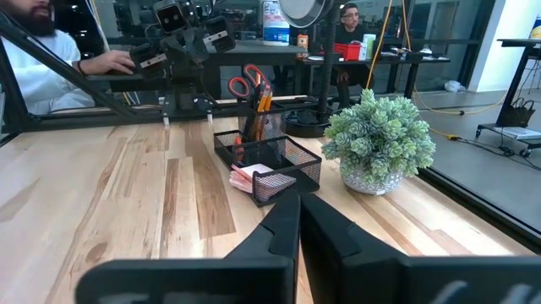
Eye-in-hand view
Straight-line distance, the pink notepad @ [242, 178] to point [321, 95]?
around 0.329m

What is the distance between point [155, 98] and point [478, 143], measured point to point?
around 3.165m

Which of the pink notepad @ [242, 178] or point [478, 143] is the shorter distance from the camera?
the pink notepad @ [242, 178]

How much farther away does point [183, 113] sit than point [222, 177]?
around 0.243m

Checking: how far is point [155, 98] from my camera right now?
around 0.818m

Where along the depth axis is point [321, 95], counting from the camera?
around 0.636m

